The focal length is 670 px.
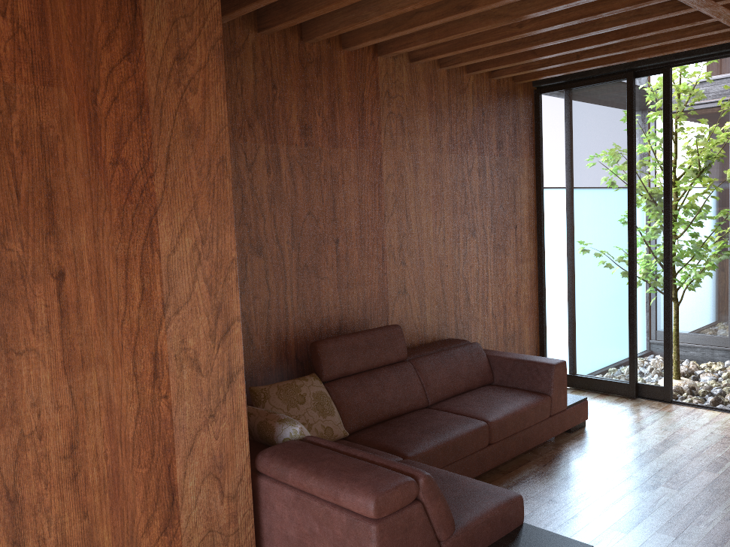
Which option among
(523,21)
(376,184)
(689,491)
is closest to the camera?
(689,491)

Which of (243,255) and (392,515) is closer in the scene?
(392,515)

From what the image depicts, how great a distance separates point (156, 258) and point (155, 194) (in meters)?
0.20

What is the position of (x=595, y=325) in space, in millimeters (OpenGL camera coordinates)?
(1696, -384, -4850)

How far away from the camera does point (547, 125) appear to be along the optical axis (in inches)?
196

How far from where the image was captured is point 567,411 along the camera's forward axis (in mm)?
3956

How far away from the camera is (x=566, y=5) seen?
3026 millimetres

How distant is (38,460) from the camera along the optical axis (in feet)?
6.05

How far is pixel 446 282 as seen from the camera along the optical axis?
14.3ft

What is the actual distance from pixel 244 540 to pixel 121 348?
0.84 m

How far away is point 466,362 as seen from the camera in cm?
400

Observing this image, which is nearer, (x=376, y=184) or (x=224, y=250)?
(x=224, y=250)

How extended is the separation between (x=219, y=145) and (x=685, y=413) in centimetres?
357

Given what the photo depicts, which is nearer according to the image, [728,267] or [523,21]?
[523,21]

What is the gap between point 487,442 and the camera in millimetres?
3385

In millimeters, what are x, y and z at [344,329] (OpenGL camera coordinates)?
(-114, -316, -3755)

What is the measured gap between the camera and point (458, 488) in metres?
2.56

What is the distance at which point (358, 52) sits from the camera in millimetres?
3761

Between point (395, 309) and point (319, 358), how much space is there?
833 millimetres

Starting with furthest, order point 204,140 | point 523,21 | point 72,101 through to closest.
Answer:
point 523,21 > point 204,140 > point 72,101

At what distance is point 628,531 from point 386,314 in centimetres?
177

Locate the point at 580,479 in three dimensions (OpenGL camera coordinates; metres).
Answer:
(1.09, -1.05, -3.34)

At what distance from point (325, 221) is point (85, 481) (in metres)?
2.00
